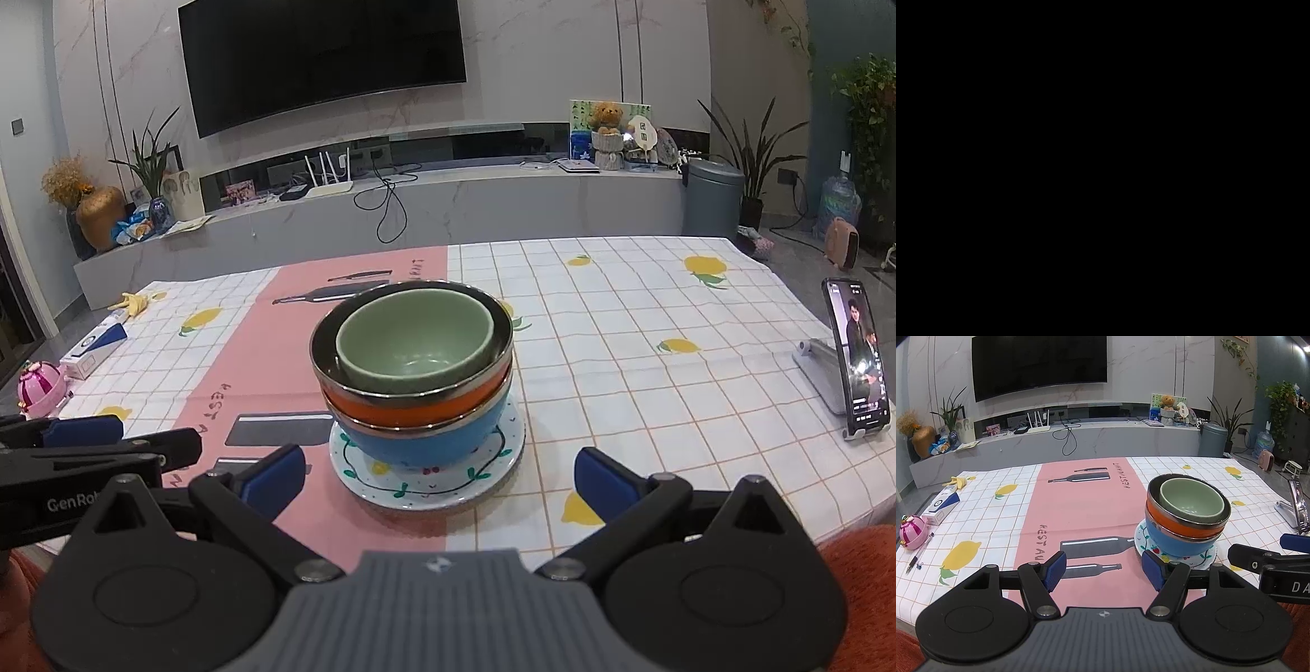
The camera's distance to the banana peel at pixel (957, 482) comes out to 0.51 m.
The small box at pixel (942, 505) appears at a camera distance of 0.39 m.
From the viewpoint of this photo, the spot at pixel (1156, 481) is 0.27 m away.
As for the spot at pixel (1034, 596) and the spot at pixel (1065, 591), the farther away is the spot at pixel (1065, 591).
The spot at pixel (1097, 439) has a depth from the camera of 1.51 m.
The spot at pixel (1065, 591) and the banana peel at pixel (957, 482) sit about 0.55 m from each other.
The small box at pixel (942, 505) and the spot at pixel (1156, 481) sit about 0.52 m from each other.
